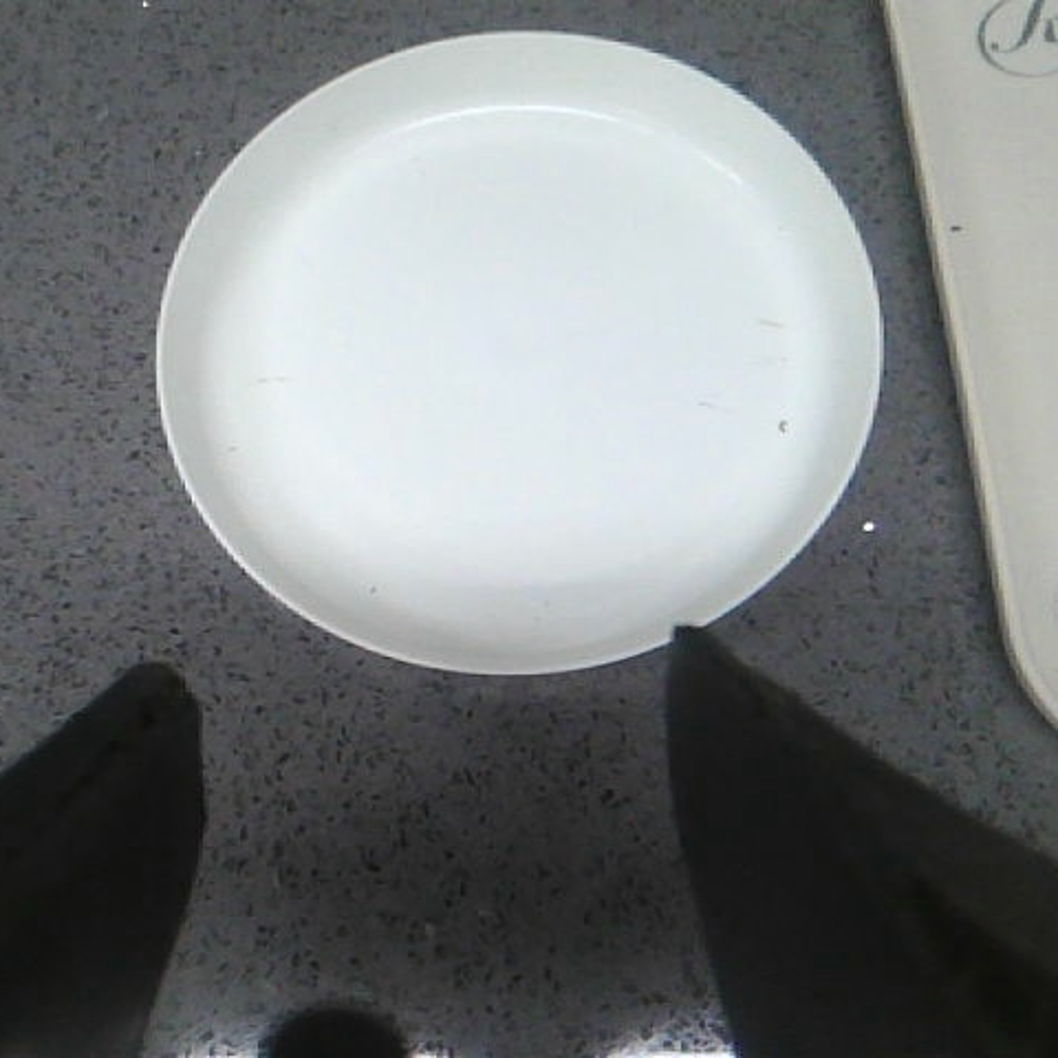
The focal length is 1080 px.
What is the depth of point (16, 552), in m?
0.291
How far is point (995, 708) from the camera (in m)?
0.254
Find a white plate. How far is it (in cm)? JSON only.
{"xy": [521, 336], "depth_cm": 29.8}
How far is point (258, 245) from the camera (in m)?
0.310
